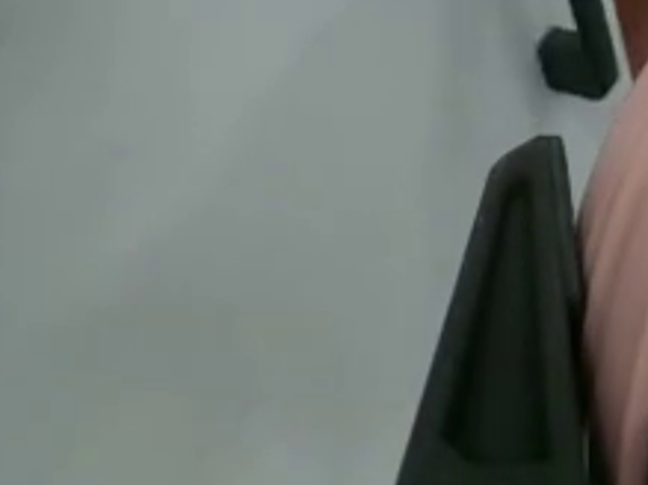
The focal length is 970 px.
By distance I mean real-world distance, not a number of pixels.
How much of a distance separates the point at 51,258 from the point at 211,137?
4.2 centimetres

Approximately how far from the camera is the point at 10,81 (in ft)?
0.613

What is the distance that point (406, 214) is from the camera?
278 mm

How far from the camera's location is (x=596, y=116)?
341 mm

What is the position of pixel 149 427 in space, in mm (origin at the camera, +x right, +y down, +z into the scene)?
(-38, 42, 235)

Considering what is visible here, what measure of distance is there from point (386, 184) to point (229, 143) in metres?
0.057

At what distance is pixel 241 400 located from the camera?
0.254 meters

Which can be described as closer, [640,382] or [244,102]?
[640,382]

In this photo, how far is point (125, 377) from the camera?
22.6cm

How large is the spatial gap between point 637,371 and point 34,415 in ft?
0.520

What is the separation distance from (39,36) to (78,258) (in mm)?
45

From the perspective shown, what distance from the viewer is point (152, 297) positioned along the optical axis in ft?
0.736

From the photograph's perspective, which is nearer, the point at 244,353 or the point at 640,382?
the point at 640,382

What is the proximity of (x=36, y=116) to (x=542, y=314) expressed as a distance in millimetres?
129

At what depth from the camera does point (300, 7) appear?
0.228 m

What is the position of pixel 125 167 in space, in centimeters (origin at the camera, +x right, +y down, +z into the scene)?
(-3.9, -1.5, 20.9)

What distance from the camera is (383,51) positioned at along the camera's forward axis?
0.826 ft

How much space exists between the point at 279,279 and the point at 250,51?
0.193ft

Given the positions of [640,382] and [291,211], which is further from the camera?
[291,211]

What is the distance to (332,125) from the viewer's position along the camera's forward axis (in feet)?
0.809

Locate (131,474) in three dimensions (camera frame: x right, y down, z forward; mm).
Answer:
(-42, 53, 236)
